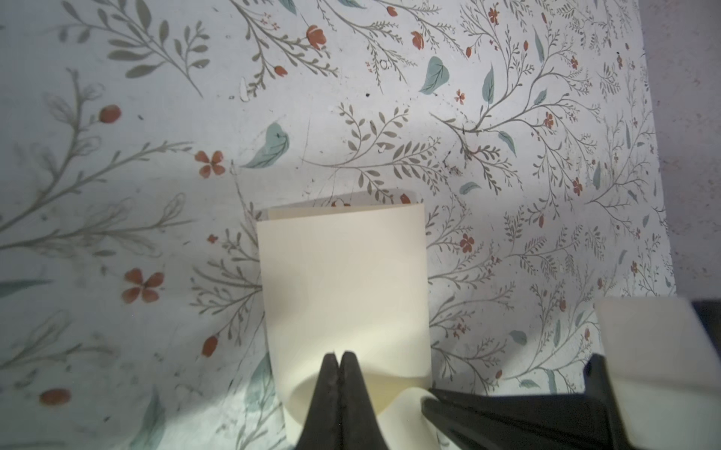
Input: What is the distance between the camera and pixel column 457, row 105, in inches? Tell me briefly.
Output: 7.4 inches from the camera.
Input: Depth reading at pixel column 202, row 413, in inches? Tell me briefly.
Output: Around 4.3 inches.
Input: How far would I have to move to get from pixel column 303, row 330 to pixel column 202, row 413 in a straight line, in inches? Tell me briefly.
Output: About 2.1 inches apart.
Input: Please determine how far apart pixel column 430, row 103 and pixel column 457, row 105 are. (in inches) Tell me briefly.
Output: 1.1 inches
Input: how far away is pixel column 367, row 205 from pixel column 539, row 149
(in inches) Answer in a sentence.
Output: They're about 7.8 inches apart.
Input: Can you tell how far pixel column 382, row 418 is from the camera, in inches? Tell me briefly.
Output: About 5.2 inches.
Input: Tell me the distance from the viewpoint to pixel column 303, row 330. (in inches) Tell me briefly.
Output: Depth: 5.0 inches.
Input: I want to know how far pixel column 367, row 205 is from the camera. (in inches) Answer in a sentence.
Output: Its depth is about 5.9 inches.
